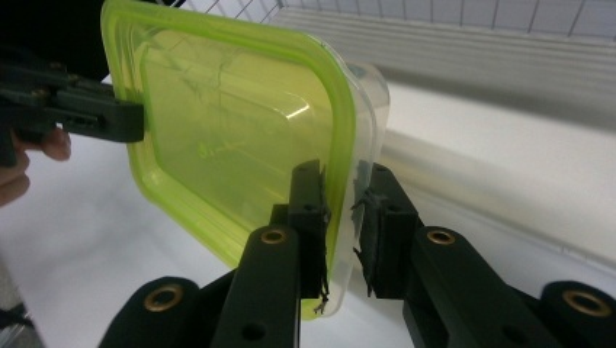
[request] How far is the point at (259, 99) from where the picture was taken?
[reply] 140 millimetres
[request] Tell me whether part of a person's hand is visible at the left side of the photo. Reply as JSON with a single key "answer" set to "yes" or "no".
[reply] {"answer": "yes"}
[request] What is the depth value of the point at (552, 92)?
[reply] 212 millimetres
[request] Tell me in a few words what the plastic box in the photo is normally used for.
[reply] Storing food
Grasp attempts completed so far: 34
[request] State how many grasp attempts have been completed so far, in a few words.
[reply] 34 grasp attempts
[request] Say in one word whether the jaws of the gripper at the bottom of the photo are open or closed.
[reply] Open
